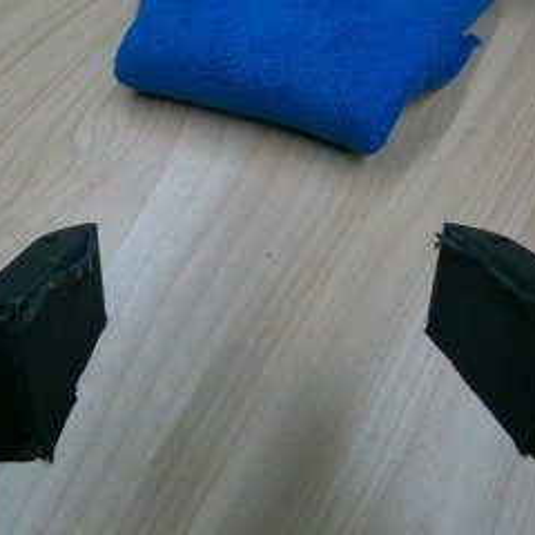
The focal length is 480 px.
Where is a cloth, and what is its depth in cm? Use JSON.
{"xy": [299, 61], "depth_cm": 16.2}
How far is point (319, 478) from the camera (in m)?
0.122
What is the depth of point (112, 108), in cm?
18.6
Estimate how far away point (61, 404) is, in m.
0.082
